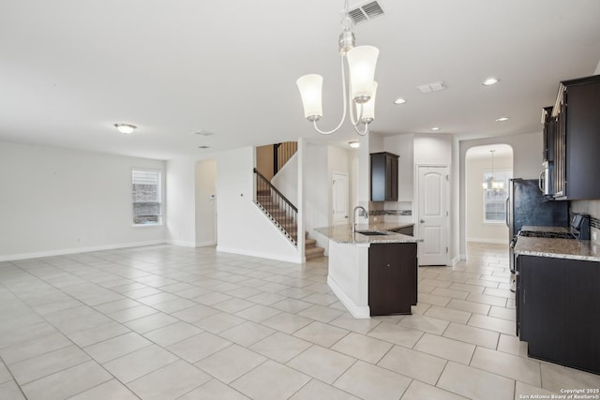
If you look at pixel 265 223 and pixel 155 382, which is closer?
pixel 155 382

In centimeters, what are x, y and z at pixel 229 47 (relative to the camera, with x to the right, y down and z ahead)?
(-64, -138, 276)

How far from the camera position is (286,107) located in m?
4.54

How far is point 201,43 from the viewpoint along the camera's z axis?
268cm

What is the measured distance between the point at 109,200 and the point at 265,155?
4.67 meters

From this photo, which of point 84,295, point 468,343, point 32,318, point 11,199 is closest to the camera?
point 468,343

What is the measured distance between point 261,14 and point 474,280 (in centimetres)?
513

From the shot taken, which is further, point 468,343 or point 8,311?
point 8,311

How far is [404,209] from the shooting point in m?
6.48

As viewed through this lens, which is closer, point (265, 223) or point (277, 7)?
point (277, 7)

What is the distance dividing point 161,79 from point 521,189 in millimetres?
5967

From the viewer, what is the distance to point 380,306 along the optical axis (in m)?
3.54

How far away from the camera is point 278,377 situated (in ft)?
7.61

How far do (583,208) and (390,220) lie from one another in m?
3.14

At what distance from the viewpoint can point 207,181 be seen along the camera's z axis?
9656mm

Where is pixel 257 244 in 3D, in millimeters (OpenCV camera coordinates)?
(-1051, 1085, 7516)

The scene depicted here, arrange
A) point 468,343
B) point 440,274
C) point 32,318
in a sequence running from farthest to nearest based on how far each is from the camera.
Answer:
point 440,274 → point 32,318 → point 468,343

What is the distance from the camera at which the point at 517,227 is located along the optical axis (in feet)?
17.9

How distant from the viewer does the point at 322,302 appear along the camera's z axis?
4.05m

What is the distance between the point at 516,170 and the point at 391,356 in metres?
5.48

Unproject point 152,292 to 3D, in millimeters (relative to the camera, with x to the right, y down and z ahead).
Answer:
(-2199, 1382, 4543)

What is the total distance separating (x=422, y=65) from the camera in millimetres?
3135

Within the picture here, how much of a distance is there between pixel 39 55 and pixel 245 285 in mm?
3744
